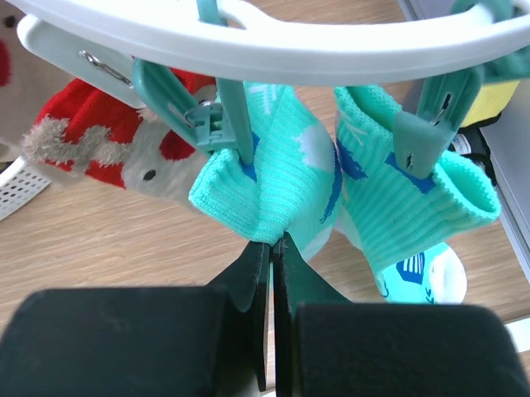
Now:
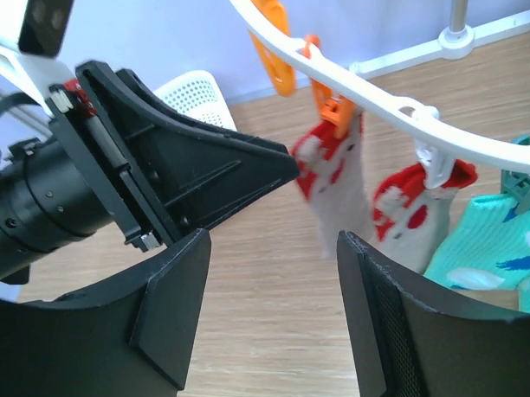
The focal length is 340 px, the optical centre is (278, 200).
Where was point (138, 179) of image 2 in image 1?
out of view
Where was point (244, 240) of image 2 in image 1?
[65, 222]
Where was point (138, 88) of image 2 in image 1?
out of view
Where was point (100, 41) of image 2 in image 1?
out of view
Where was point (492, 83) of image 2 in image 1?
[318, 13]
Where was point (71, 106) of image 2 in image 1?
out of view
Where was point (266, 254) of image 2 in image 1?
[96, 234]
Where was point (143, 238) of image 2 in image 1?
out of view
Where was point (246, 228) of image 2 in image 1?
[65, 207]
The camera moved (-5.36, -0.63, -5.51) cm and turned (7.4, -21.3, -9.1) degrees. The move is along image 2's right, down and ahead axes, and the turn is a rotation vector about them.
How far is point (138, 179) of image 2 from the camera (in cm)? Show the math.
Same point in image 1: out of view, so can't triangulate
Depth by eye ≈ 16.9 cm
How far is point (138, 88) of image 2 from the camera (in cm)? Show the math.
Same point in image 1: out of view, so can't triangulate
Depth by eye ≈ 20.2 cm
